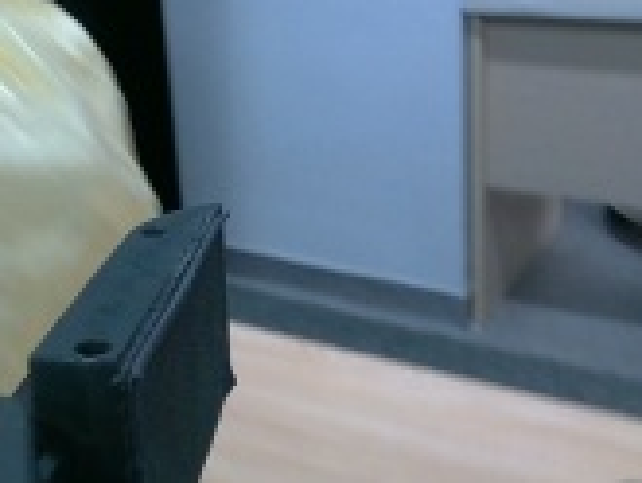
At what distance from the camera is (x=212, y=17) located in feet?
5.941

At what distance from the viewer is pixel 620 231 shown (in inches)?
82.91

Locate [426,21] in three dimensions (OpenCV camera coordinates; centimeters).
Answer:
(19.9, -41.1, 155.6)

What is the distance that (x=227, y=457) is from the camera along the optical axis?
1.764ft

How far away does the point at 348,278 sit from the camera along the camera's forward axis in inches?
74.28

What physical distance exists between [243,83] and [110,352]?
1.807m

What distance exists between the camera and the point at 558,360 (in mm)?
1628

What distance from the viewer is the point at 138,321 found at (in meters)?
0.076

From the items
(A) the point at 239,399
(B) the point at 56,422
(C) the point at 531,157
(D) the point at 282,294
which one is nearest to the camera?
(B) the point at 56,422

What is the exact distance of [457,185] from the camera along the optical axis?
5.444 ft

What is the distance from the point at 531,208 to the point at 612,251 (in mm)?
246

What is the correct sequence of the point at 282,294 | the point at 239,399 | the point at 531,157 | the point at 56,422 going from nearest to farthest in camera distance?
the point at 56,422
the point at 239,399
the point at 531,157
the point at 282,294

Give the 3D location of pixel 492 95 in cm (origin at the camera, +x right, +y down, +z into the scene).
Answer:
(32.8, -27.7, 157.8)

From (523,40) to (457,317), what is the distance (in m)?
0.600

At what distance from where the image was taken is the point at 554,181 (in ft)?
5.199

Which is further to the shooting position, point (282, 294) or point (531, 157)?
point (282, 294)

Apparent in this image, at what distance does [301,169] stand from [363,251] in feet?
0.734

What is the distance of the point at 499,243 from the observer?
1.793 metres

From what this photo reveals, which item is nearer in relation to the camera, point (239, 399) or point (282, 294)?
point (239, 399)

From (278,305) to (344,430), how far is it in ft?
4.484

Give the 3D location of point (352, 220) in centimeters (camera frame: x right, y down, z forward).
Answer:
(7.2, -4.8, 183.1)

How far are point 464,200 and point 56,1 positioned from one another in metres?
0.851
